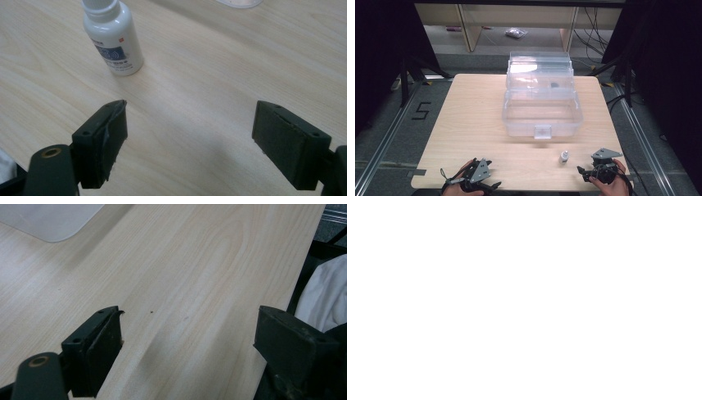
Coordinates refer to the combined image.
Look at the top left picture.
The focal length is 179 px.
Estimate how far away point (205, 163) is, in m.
0.124
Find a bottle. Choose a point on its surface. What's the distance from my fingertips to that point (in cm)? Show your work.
Where the fingertips would meet: pixel (186, 108), depth ≈ 11.2 cm
Bottle: pixel (112, 38), depth ≈ 10.8 cm
Ahead = object depth - fingertip depth = 10.8 - 11.2 = -0.4 cm
Right of the fingertips ≈ -4.6 cm
Down from the fingertips ≈ -4.3 cm
Distance = sqrt(ahead^2 + right^2 + down^2) = sqrt((-0.4)^2 + (-4.6)^2 + (-4.3)^2) = 6.3 cm
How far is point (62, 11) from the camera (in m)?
0.179
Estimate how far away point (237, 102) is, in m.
0.141
